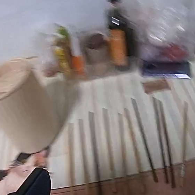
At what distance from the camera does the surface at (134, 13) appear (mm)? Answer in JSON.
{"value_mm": 610}
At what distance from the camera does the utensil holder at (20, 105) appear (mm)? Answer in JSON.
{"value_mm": 432}
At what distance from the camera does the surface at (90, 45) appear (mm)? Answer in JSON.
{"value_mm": 613}
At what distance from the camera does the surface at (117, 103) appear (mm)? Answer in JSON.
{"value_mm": 598}
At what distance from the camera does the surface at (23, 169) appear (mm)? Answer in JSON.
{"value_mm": 518}
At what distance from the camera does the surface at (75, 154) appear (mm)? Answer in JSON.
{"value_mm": 517}
